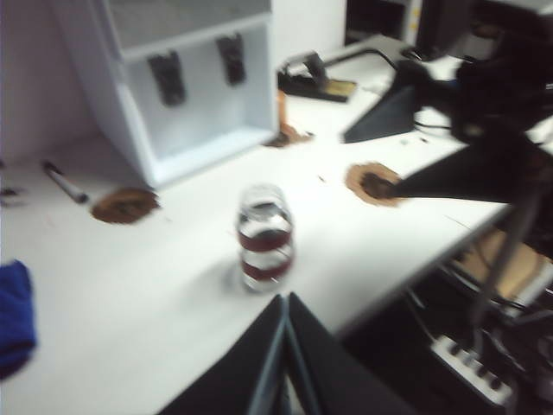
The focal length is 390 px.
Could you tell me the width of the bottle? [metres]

Approx. 0.057 m

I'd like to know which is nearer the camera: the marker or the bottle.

The bottle

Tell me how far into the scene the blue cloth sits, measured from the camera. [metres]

Approx. 0.404 m

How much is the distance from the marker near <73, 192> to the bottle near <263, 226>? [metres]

Approx. 0.396 m

